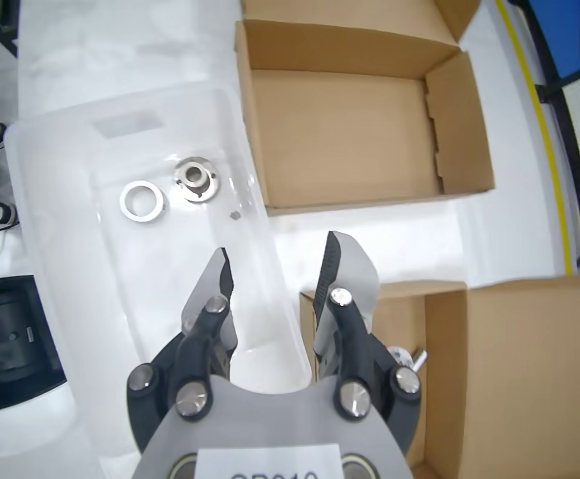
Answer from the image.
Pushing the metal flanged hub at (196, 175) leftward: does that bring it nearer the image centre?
no

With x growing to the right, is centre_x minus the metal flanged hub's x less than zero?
no

